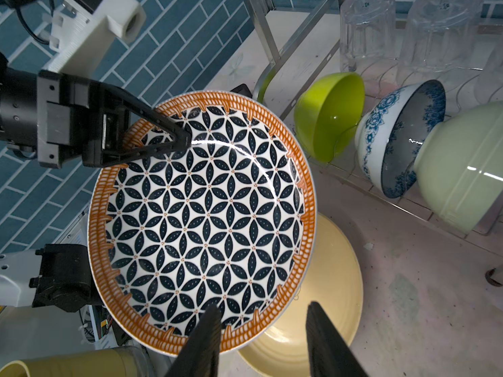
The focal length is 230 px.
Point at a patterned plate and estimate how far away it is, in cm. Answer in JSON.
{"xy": [203, 219], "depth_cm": 22.4}
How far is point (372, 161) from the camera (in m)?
0.23
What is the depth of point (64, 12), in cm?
18.3
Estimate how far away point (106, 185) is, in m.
0.22
